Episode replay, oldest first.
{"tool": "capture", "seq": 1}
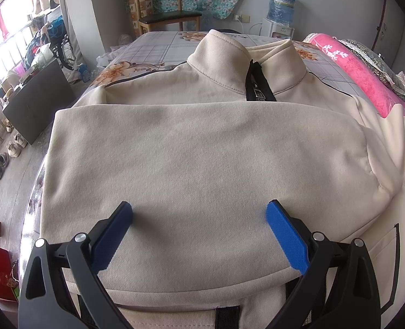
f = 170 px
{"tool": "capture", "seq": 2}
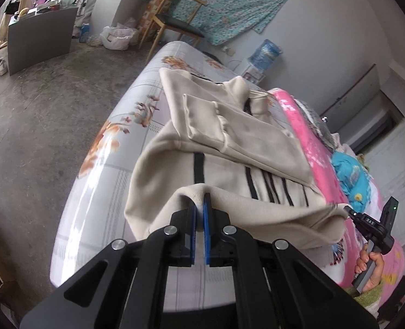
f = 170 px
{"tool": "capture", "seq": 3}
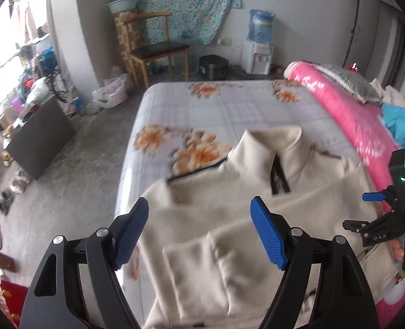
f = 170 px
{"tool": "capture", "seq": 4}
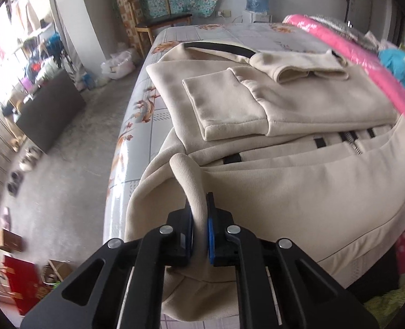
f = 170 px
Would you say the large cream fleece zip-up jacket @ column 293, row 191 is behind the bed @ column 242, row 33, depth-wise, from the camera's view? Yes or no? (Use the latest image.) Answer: no
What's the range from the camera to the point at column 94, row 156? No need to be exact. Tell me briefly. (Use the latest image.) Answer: 81 cm from the camera.
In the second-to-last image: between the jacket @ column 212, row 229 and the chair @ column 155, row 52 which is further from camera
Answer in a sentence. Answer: The more distant is the chair.
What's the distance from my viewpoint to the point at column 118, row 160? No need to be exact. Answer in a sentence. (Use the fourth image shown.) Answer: It's about 18 cm away.
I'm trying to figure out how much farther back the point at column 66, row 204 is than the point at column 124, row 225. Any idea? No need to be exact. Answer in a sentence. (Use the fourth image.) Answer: It's 54 cm farther away.
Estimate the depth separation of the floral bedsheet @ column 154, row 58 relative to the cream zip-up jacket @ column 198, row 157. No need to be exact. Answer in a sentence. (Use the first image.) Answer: I'd say 12 cm.
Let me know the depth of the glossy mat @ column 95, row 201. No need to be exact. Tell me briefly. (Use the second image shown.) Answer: Approximately 15 cm.
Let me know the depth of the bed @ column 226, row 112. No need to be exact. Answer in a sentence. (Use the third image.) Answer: It's roughly 43 cm from the lens.
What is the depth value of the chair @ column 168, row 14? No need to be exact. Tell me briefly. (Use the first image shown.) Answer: 85 cm from the camera.
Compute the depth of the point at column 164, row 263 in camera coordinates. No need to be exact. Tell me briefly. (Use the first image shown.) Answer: 10 cm, roughly.
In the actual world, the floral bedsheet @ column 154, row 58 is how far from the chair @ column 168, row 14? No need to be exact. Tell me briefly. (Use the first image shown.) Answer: 110 cm or so.
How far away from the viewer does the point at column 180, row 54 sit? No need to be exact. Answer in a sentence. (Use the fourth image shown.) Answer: The camera is 23 cm from the point at column 180, row 54.
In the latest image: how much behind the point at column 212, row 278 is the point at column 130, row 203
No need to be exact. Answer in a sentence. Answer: It's 3 cm deeper.
